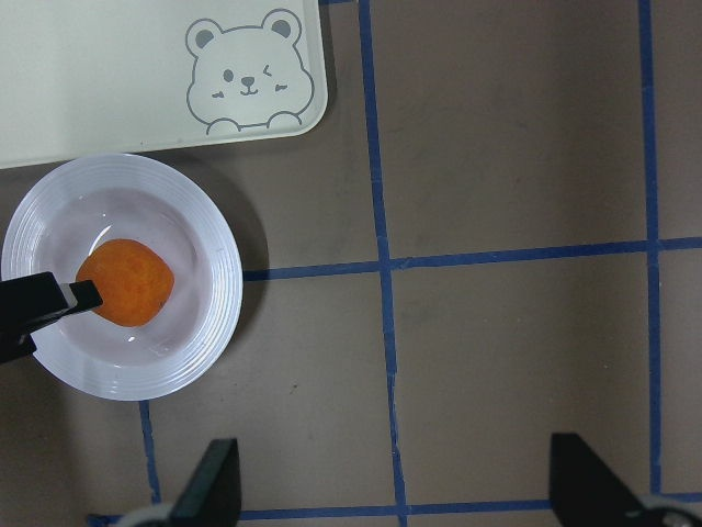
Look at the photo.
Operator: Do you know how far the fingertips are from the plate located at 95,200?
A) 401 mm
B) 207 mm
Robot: A)
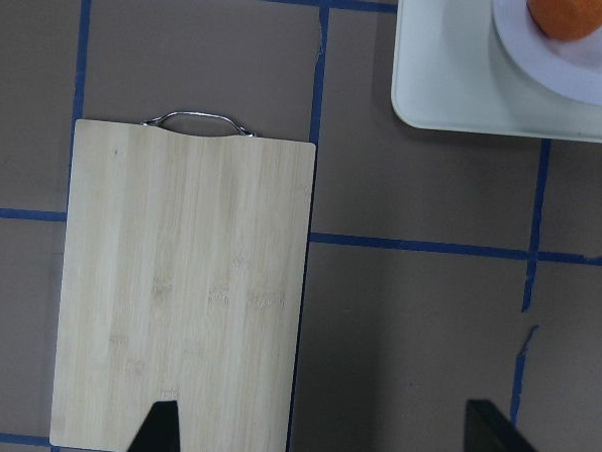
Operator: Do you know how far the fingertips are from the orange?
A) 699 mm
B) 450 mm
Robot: B)
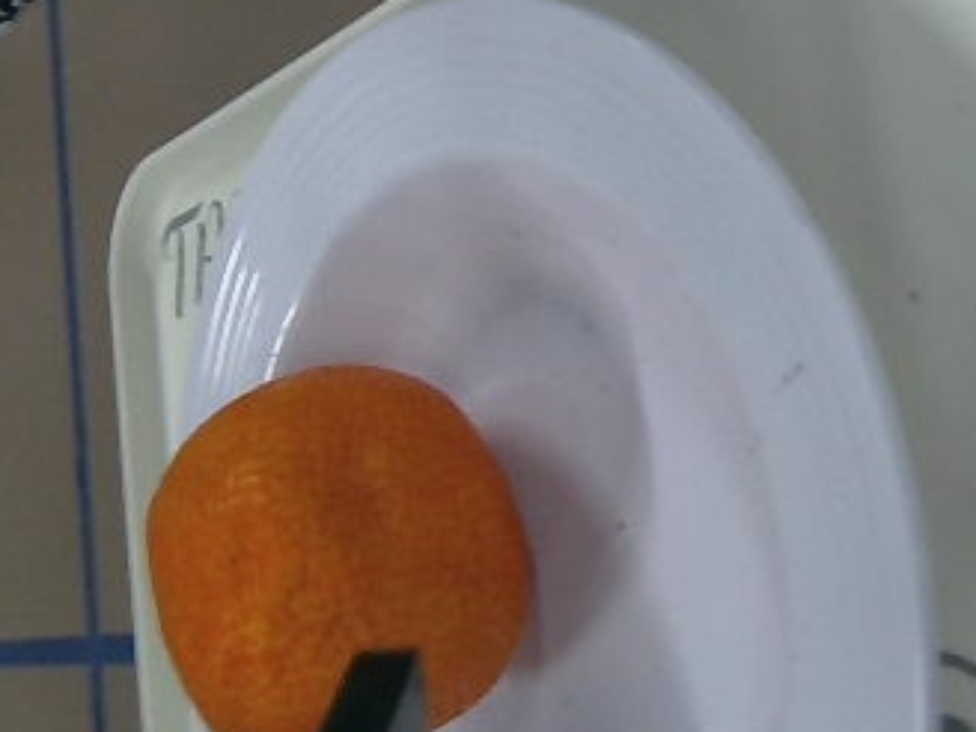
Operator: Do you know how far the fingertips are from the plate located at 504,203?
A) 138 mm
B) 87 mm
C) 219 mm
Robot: A)
